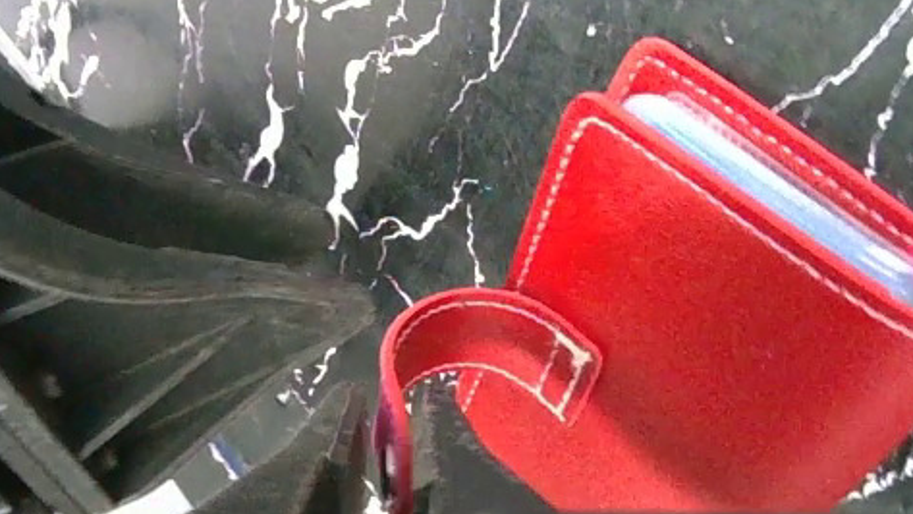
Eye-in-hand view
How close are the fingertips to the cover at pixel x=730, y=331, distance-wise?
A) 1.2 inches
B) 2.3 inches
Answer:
B
